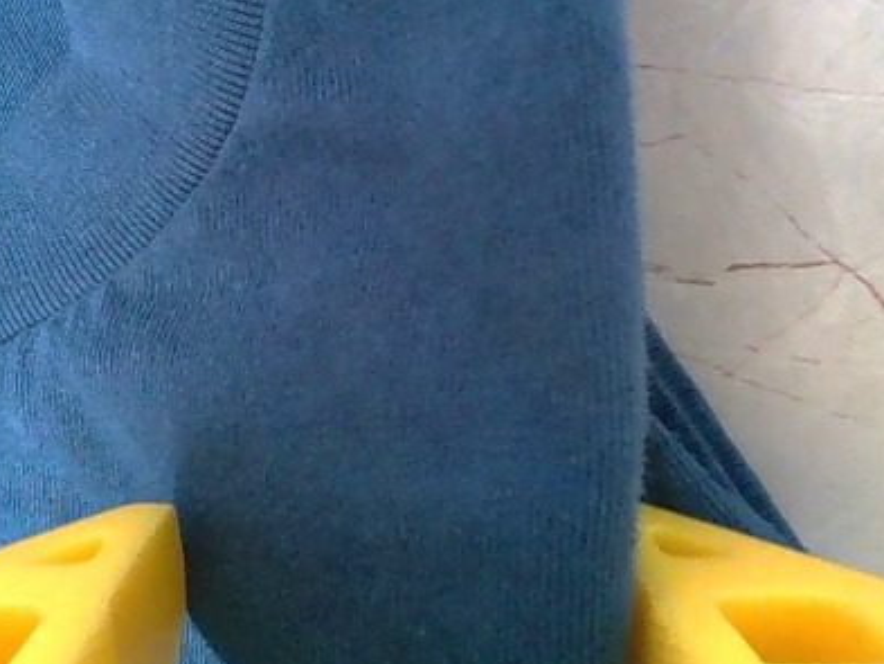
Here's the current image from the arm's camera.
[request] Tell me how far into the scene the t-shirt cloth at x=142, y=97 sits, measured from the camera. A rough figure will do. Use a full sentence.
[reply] The distance between the lens and the t-shirt cloth at x=142, y=97 is 10 centimetres.
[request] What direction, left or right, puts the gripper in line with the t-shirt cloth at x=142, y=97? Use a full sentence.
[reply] Horizontally, the t-shirt cloth at x=142, y=97 is offset from the gripper to the left.
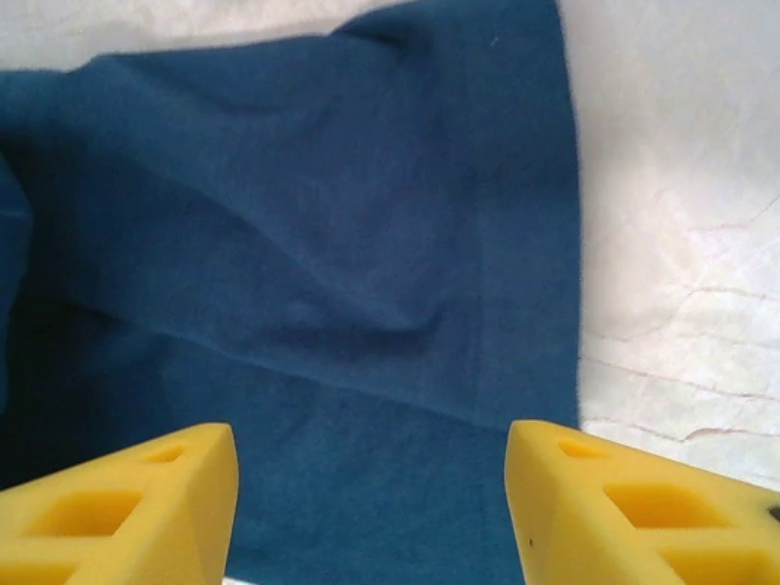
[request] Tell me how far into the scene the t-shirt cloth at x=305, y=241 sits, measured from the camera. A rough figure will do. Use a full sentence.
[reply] The distance between the lens and the t-shirt cloth at x=305, y=241 is 18 centimetres.
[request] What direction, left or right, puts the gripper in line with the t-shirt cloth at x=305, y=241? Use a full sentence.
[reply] Horizontally, the t-shirt cloth at x=305, y=241 is offset from the gripper to the left.
